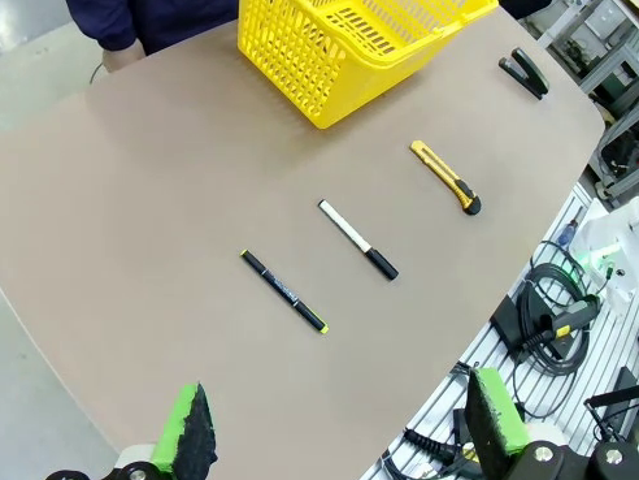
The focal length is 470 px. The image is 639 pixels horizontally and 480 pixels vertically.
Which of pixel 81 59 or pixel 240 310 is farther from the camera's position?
pixel 81 59

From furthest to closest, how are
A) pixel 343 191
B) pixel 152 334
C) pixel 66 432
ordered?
pixel 66 432 → pixel 343 191 → pixel 152 334

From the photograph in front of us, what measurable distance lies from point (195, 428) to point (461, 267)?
0.58 meters

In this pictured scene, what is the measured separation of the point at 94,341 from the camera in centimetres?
44.8

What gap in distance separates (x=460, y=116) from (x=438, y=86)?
0.07 m

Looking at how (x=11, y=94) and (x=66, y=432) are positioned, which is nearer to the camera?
(x=66, y=432)

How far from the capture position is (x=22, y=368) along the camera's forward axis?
3.752ft

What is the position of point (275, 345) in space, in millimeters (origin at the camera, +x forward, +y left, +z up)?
(516, 48, -118)

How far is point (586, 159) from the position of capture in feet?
2.90

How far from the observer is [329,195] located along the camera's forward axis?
2.028 ft

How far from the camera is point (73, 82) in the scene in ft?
5.07

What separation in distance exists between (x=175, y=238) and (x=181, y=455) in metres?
0.44

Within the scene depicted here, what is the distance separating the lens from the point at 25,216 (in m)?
0.47

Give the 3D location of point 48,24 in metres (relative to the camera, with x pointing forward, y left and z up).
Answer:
(1.607, 1.135, 0.913)

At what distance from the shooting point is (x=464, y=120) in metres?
0.78

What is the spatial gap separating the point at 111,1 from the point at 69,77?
1.09m

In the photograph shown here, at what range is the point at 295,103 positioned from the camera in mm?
641

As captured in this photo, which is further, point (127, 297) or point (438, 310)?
point (438, 310)

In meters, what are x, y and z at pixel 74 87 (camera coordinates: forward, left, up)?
(1.538, 0.915, 0.573)

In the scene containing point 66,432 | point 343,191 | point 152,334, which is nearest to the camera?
point 152,334

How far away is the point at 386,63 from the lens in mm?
479

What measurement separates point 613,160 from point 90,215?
101.45 inches

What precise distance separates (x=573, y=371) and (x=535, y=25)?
280.9cm
